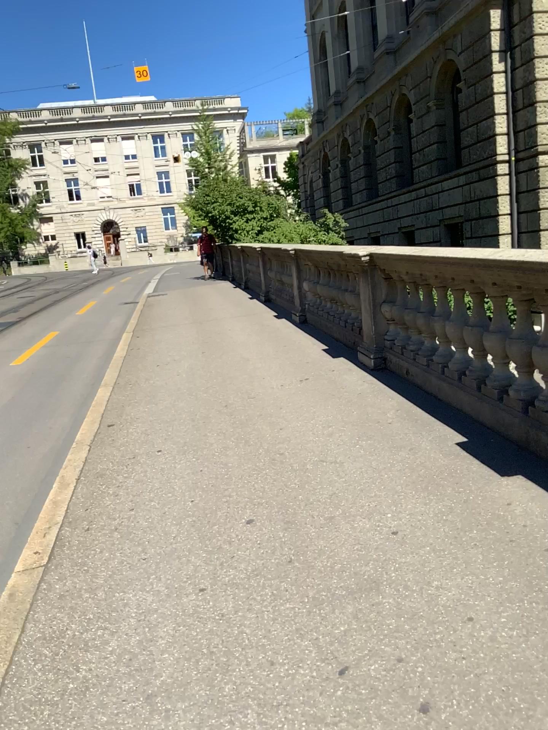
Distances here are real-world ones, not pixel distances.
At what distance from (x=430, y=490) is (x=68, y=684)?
1825 millimetres

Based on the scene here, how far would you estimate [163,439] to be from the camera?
4.35 meters

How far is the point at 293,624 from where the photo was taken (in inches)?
86.1

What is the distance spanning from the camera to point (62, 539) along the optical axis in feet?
9.94

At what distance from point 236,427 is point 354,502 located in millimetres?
1541

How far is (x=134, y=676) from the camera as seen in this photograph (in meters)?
2.03

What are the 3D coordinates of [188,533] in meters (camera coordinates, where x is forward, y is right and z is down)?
(2.95, -0.42, 0.83)

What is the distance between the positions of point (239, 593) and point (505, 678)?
1029mm

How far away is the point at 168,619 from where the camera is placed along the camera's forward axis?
91.0 inches

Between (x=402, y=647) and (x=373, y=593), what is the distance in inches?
12.3

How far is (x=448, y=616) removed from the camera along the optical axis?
2109 mm

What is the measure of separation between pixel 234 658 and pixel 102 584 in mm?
805

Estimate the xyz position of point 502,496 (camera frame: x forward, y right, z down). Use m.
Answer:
(2.84, 1.06, 0.62)

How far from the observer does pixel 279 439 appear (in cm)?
408

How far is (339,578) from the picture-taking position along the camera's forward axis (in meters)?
2.42

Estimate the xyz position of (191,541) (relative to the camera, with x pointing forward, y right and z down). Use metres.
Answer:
(2.86, -0.39, 0.84)

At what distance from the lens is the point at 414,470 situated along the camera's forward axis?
130 inches
